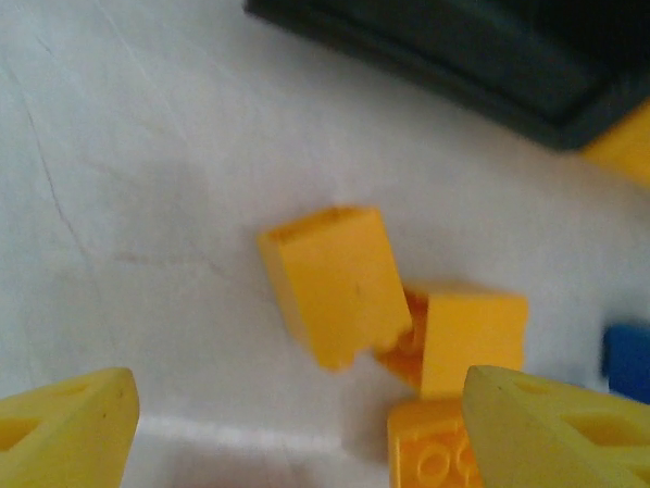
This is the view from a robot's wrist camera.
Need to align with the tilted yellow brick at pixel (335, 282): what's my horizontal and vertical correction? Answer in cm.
right 1.0; up 0.7

